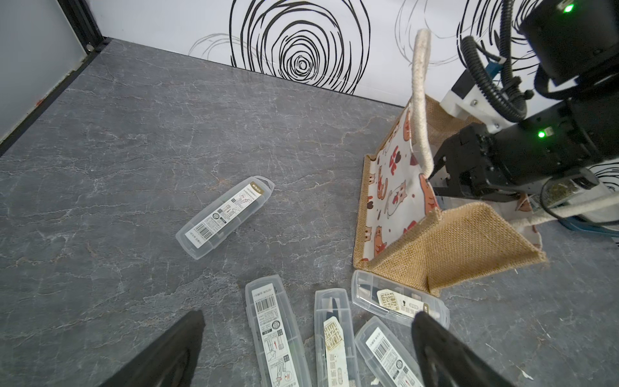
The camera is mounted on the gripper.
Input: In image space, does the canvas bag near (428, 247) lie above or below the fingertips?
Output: The canvas bag near (428, 247) appears above the fingertips in the image.
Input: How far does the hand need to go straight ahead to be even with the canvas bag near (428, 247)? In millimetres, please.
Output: Around 163 mm forward.
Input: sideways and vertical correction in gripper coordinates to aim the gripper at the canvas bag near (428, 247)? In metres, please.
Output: You'd move 0.159 m right and 0.098 m down.
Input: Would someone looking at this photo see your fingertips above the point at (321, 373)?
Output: Yes.
